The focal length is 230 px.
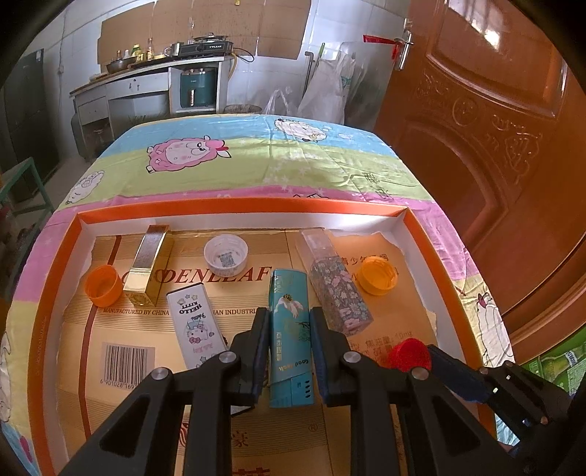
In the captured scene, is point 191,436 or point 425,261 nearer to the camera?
point 191,436

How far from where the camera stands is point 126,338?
0.103m

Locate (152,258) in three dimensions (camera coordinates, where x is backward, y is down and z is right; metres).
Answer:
(-0.127, 0.002, -0.090)

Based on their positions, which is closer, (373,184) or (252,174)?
(252,174)

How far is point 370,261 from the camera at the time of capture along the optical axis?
0.165 metres

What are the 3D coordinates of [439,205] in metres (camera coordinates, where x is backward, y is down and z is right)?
(-0.525, -0.144, 0.420)

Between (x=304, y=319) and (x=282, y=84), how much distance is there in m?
1.895

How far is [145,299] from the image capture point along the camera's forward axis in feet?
0.382

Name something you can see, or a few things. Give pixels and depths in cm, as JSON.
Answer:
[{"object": "teal box", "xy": [290, 330], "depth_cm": 11.7}, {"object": "orange tray", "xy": [235, 204], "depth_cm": 15.8}]

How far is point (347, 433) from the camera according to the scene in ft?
0.315

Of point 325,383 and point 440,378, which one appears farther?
point 440,378

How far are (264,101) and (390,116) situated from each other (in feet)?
4.094

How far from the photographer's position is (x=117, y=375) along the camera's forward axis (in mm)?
88

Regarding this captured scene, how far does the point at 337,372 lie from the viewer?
73mm

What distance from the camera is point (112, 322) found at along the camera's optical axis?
0.353 ft

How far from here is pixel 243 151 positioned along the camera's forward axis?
26.7 cm

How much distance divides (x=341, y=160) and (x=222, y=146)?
17.0 cm

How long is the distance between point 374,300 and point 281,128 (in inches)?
12.59
